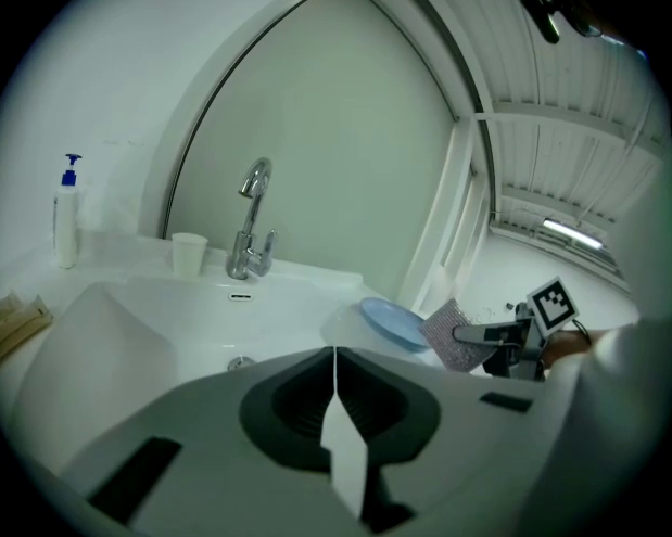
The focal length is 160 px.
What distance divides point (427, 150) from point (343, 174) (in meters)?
0.840

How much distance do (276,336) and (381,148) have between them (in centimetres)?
95.2

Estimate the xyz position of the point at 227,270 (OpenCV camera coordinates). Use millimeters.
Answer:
(-261, 5, 351)

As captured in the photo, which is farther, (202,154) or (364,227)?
(364,227)

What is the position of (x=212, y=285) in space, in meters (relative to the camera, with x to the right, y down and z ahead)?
(-0.258, 0.037, 0.293)

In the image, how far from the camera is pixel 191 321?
258 mm

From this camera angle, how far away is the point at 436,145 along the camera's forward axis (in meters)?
1.019

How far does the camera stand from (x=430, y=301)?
6.916 feet

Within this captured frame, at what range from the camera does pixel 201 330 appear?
0.273 m

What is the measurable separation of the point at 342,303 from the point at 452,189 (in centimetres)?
141.1

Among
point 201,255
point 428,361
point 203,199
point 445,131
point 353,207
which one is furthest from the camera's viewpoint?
point 445,131

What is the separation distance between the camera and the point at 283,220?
22.93 inches

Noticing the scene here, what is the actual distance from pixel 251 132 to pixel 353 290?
68.5 centimetres

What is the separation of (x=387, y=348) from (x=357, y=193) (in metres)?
0.673

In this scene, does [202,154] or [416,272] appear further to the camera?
[416,272]

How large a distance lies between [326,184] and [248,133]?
1.131 feet

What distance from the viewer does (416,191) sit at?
1.032 metres

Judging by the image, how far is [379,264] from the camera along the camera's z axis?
1.055 metres

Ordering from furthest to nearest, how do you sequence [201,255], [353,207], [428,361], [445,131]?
[445,131]
[353,207]
[428,361]
[201,255]

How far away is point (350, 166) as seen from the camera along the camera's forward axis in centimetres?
65.9

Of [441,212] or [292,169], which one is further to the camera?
[441,212]

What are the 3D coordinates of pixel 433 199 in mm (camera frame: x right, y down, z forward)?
(850, -604, 1239)

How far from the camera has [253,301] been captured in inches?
13.75
